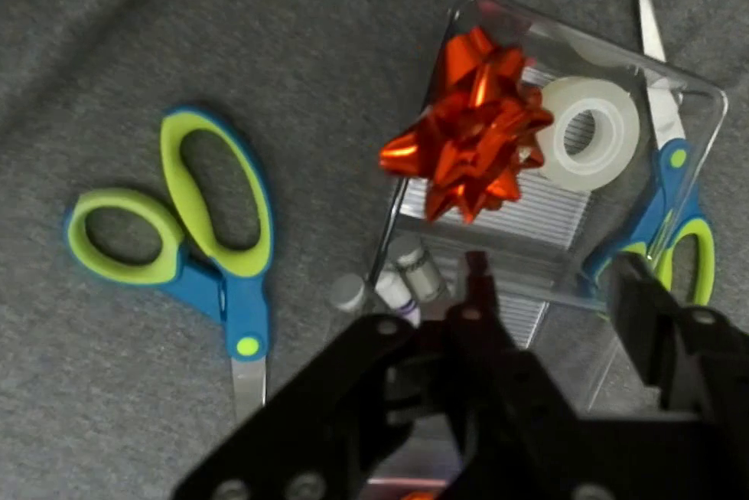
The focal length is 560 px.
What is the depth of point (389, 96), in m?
0.258
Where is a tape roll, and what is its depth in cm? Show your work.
Pixel: (574, 95)
Endpoints: (581, 190), (594, 79)
Apparent span = √((594 - 581)² + (190 - 79)²) = 112 px
Real span ≈ 5.3 cm
Distance from the camera = focal length × real span / apparent span = 560 × 5.3 / 112 = 26.5 cm
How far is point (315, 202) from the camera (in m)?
0.266
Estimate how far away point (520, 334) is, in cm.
32.5
